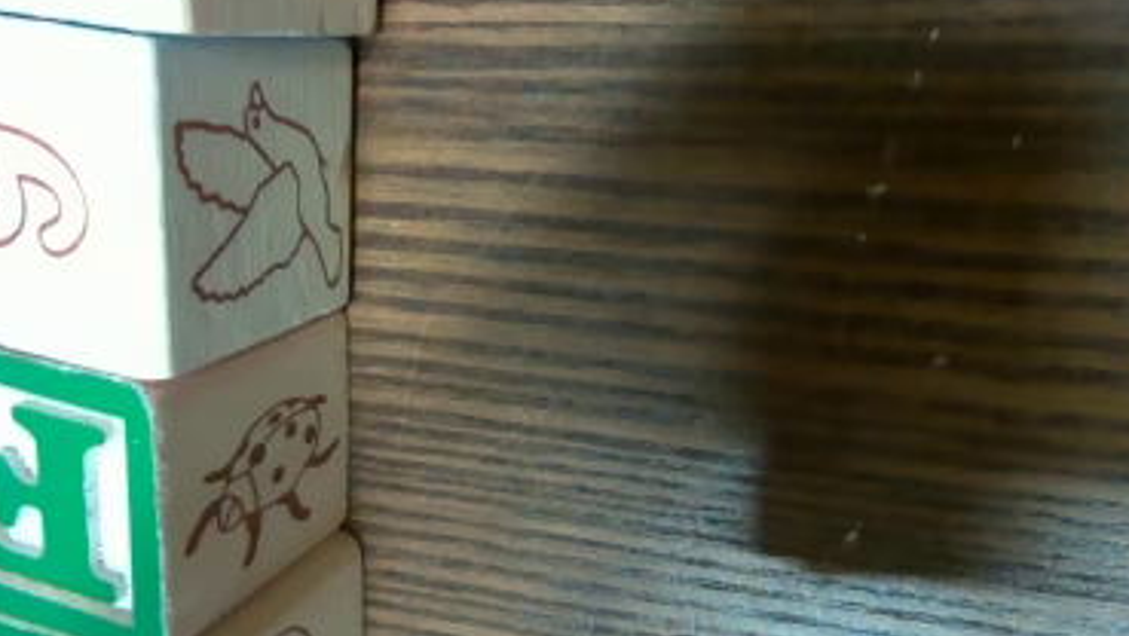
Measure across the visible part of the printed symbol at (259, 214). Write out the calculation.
Real size ≈ 1.7 cm
Endpoints: (244, 109), (268, 276)
Apparent size = √((268 - 244)² + (276 - 109)²) = 169 px
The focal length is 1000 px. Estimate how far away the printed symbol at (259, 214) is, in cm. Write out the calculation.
Depth = focal length · real size / apparent size = 1000 · 1.7 / 169 = 10.1 cm
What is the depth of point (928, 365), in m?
0.10
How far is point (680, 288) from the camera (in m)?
0.10
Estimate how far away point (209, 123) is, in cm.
8.7
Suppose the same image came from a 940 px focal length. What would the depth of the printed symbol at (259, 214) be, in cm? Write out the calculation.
Depth = focal length · real size / apparent size = 940 · 1.7 / 169 = 9.5 cm
